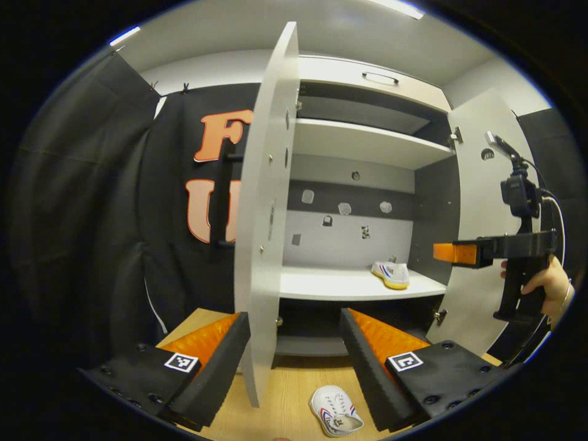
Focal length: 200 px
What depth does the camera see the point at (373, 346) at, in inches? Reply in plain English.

That's 3.2 inches.

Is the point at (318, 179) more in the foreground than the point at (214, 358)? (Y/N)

N

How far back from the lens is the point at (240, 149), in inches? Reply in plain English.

The camera is 30.9 inches from the point at (240, 149).

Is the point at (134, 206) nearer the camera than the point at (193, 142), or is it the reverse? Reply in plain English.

The point at (134, 206), it seems.

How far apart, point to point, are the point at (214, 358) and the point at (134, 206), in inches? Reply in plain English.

Estimated: 36.6 inches.

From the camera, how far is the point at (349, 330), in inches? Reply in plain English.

4.4 inches or so.

